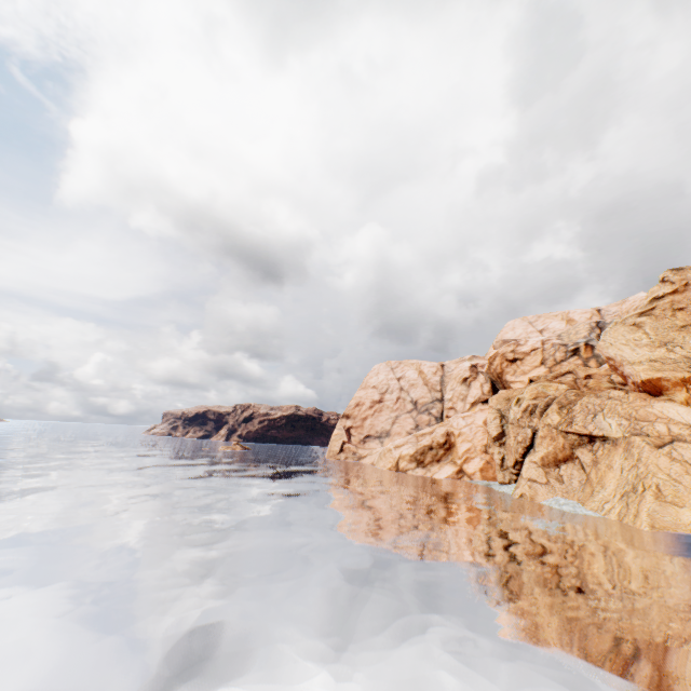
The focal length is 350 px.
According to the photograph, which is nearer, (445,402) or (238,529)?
(238,529)

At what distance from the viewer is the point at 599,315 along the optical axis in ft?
261

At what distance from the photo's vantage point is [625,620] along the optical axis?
1368 centimetres

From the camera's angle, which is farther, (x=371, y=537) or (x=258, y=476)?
(x=258, y=476)

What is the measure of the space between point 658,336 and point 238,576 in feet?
172

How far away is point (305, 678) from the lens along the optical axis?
31.1ft

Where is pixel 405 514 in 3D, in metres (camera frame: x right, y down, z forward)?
(5.11, 14.40, 29.45)

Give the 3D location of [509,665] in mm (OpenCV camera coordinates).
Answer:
(4982, 9751, 10523)

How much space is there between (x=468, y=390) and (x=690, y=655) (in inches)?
2474

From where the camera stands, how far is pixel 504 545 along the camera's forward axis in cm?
2233

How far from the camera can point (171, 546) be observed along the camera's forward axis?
18.9 metres

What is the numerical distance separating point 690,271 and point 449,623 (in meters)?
49.0

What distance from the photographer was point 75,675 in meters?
9.20

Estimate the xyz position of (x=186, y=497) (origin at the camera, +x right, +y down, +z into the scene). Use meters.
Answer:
(-14.59, 13.90, 31.66)

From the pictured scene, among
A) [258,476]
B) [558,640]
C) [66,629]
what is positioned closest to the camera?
[66,629]

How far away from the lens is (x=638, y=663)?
11000 millimetres

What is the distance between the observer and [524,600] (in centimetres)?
1484

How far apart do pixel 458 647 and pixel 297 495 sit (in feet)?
86.0

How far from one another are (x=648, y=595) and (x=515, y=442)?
32.0 m

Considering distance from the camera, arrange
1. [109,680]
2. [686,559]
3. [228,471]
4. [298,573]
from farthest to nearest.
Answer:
[228,471] > [686,559] > [298,573] > [109,680]

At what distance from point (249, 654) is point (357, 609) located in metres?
4.62

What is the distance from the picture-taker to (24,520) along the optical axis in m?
22.0

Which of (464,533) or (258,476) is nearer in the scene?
(464,533)
